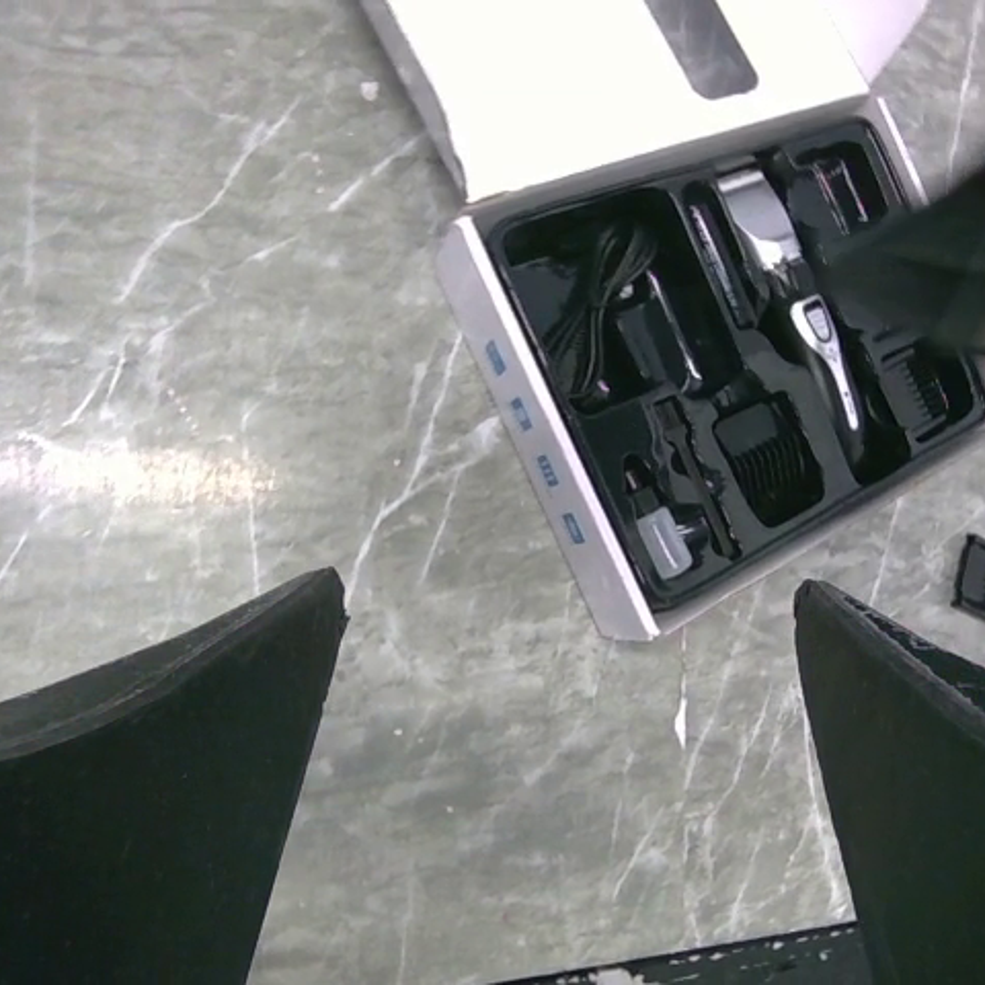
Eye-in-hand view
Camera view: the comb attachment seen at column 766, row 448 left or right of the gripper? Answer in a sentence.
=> To bring the tool in line with the comb attachment seen at column 766, row 448, nudge it right.
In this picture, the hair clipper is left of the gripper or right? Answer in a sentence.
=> In this image, the hair clipper sits on the gripper's right.
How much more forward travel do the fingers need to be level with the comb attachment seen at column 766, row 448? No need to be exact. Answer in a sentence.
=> Counting only the direction the gripper points, the comb attachment seen at column 766, row 448 is ahead of the jaw tips by 20cm.
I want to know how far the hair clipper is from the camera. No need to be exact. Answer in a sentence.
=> Measured from the camera, the hair clipper is 43cm away.
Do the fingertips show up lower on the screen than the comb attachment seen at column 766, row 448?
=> Yes.
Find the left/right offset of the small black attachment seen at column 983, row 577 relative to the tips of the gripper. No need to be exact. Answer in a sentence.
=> The lateral move that lines the hand up with the small black attachment seen at column 983, row 577 is 25cm right.
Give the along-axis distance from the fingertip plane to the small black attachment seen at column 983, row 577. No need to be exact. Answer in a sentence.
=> Projected onto the approach axis, the distance from the fingertips to the small black attachment seen at column 983, row 577 comes to 21cm.
